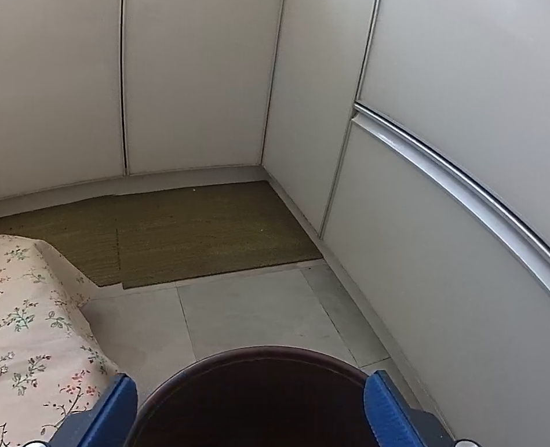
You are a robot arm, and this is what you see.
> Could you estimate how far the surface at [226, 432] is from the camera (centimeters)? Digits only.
35.3
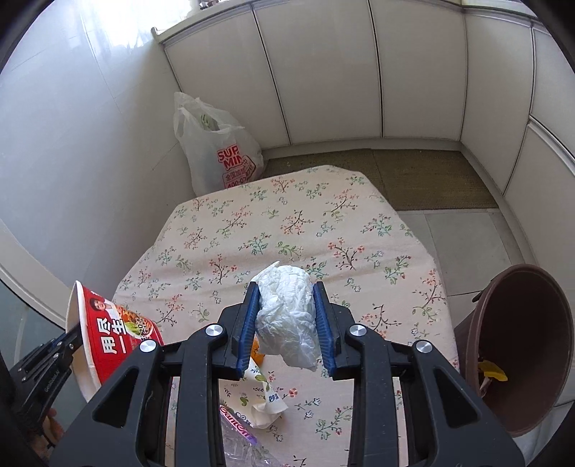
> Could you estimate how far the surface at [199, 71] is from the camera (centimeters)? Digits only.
65.4
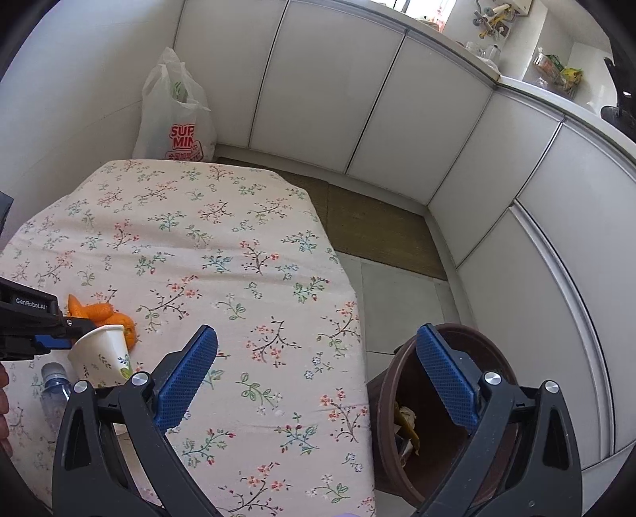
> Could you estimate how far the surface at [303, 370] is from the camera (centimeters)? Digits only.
23.0
